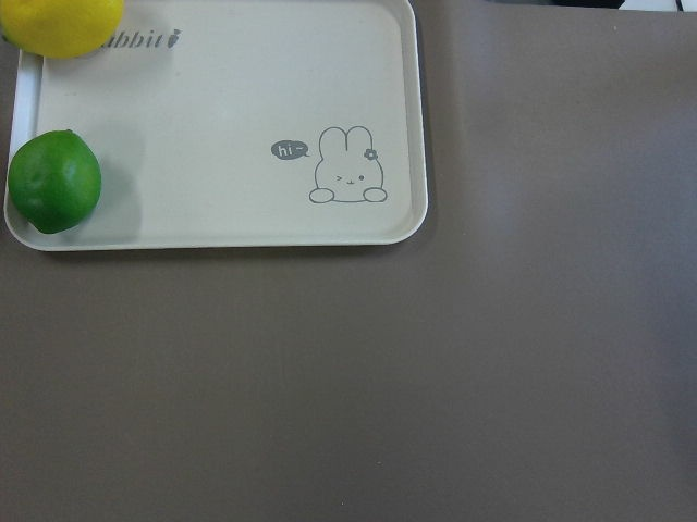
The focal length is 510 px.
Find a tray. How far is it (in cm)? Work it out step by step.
Position in the image: (243, 122)
Edges: (14, 127), (422, 118)
Span in the image = sqrt((422 - 14)**2 + (127 - 118)**2) = 408 px
Actual span ~ 30.8 cm
Depth = focal length * actual span / span in the image = 510 * 30.8 / 408 = 38.5 cm
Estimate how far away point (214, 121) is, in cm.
39.5
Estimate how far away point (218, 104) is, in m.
0.397
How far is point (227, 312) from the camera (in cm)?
36.9
